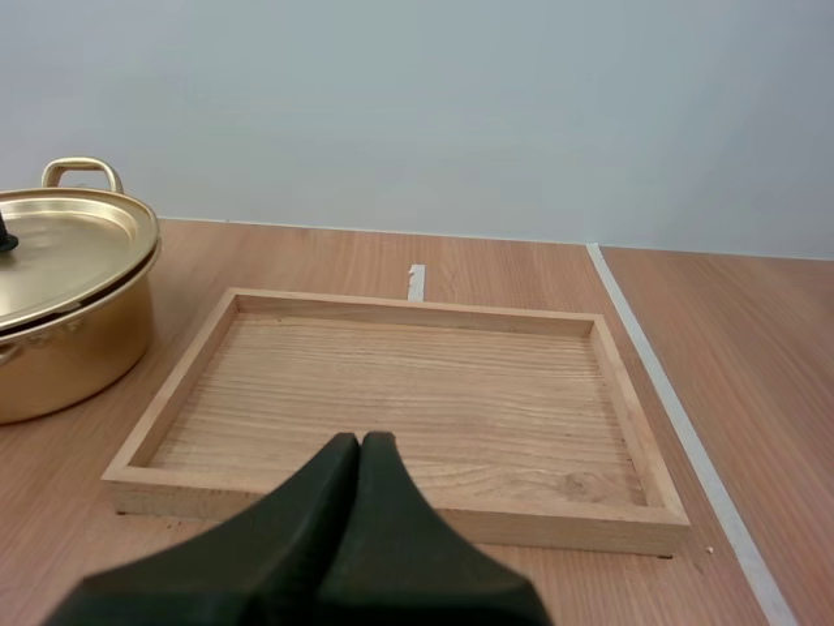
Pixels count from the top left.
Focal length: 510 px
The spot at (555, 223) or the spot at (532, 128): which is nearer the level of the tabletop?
the spot at (555, 223)
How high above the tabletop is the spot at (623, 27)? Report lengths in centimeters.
18.3 cm
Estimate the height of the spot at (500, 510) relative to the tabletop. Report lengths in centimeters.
2.3 cm
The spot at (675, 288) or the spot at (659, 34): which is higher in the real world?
the spot at (659, 34)
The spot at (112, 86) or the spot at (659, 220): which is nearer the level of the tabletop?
the spot at (659, 220)
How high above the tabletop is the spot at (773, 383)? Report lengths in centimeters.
0.0 cm
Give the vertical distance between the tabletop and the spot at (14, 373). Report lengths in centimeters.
4.1 cm
